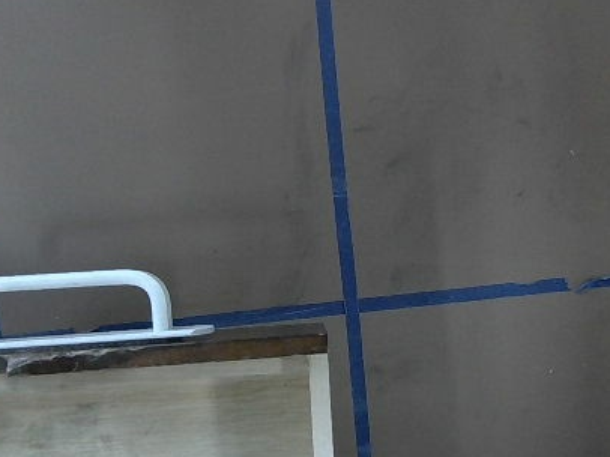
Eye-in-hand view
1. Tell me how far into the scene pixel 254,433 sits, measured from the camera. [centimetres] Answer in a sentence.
I'd estimate 37.4 centimetres.
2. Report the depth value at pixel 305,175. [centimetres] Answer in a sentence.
I'd estimate 47.8 centimetres.
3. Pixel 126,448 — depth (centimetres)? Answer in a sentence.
I'd estimate 37.3 centimetres.
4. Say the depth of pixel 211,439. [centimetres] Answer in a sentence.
I'd say 37.4 centimetres.
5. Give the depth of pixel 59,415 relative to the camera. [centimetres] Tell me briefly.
Close to 37.5 centimetres.
